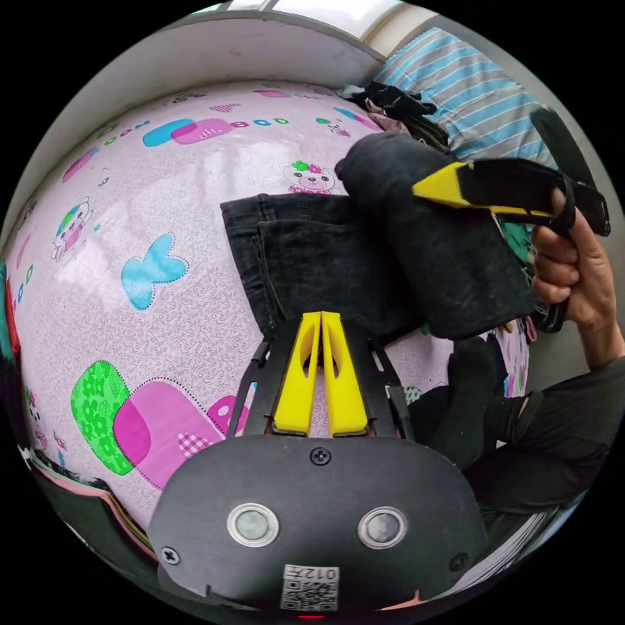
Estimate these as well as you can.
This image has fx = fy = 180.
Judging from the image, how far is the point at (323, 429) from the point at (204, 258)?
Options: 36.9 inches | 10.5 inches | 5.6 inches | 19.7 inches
10.5 inches
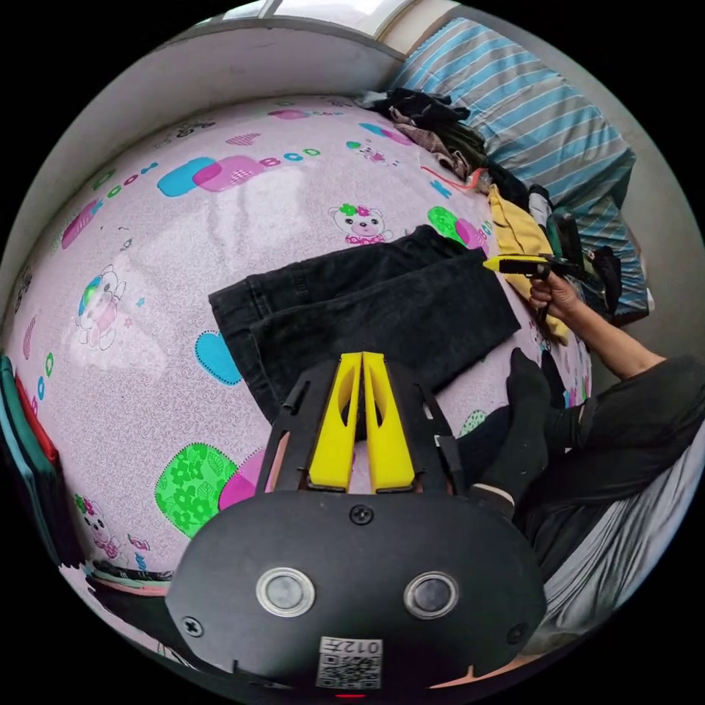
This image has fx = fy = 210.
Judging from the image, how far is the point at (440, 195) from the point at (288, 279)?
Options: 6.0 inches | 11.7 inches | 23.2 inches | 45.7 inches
23.2 inches
